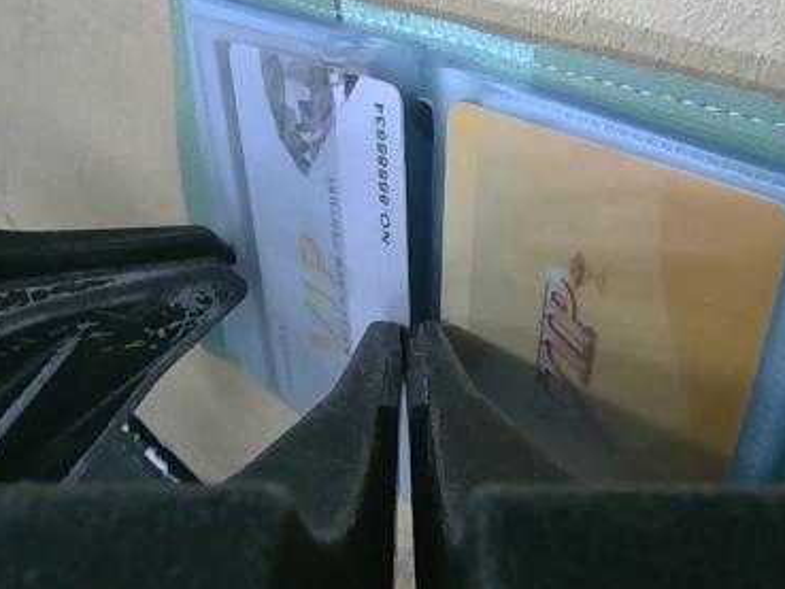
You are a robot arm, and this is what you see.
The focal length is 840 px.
Question: If you tore the picture into two strips with a vertical tear separating the thin card at (320, 126) from the gold card at (613, 279), which strip would the thin card at (320, 126) be on, the left or right strip?
a) right
b) left
Answer: b)

Question: Does nudging the thin card at (320, 126) on its left side, as the camera sees it, move it farther or closer, relative to the gold card at (613, 279)?
a) farther
b) closer
Answer: b)

Question: If detections are sorted by top-left-origin y in descending order, which comes first, the gold card at (613, 279) or the thin card at (320, 126)?
a) the thin card
b) the gold card
Answer: b)

